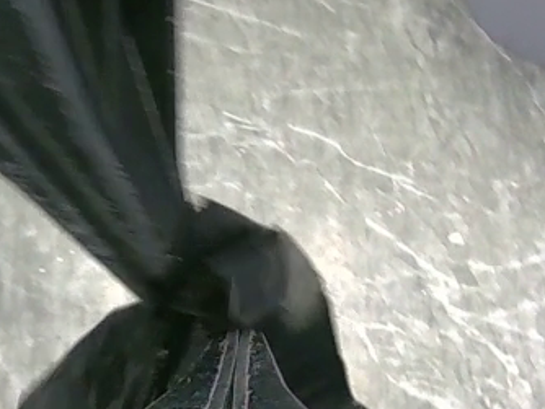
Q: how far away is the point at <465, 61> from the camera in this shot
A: approx. 563 mm
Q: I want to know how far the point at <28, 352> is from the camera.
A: approx. 455 mm
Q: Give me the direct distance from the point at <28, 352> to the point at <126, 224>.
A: approx. 382 mm
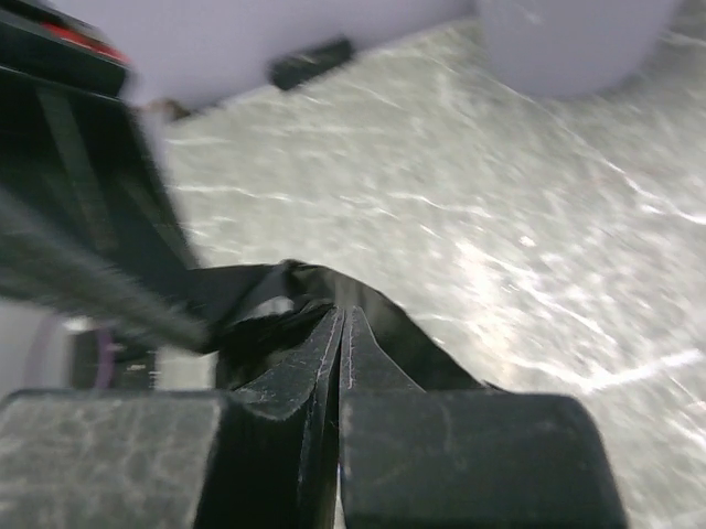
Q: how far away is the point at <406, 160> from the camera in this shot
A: approx. 516 mm
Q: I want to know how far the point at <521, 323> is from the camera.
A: approx. 413 mm
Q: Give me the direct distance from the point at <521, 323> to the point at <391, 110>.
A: approx. 308 mm
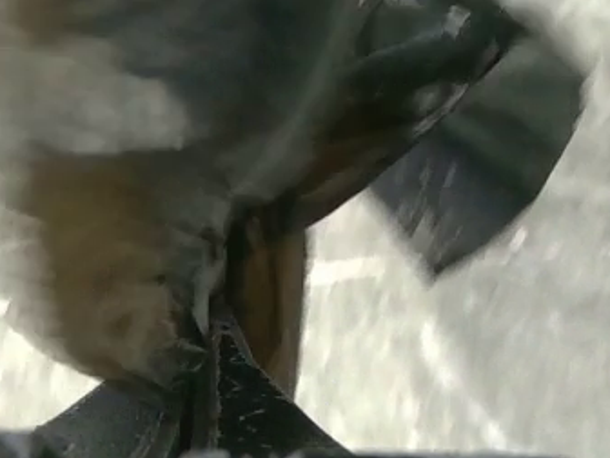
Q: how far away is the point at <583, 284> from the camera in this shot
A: approx. 397 mm
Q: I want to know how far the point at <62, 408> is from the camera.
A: approx. 477 mm
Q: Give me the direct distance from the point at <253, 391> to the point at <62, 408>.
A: approx. 427 mm
